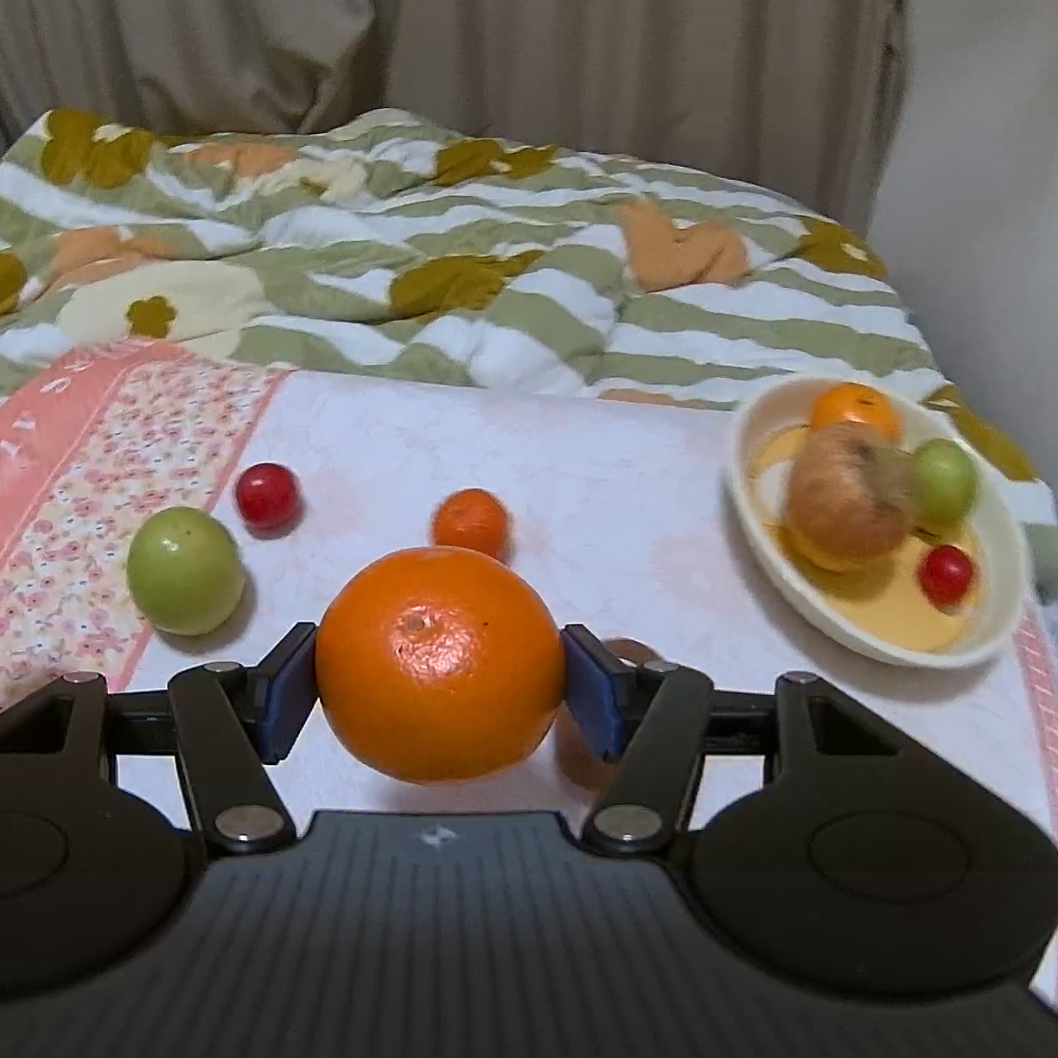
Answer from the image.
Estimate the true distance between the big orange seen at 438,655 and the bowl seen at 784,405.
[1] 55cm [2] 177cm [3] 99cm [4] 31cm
4
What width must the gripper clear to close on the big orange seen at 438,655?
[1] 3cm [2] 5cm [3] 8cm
2
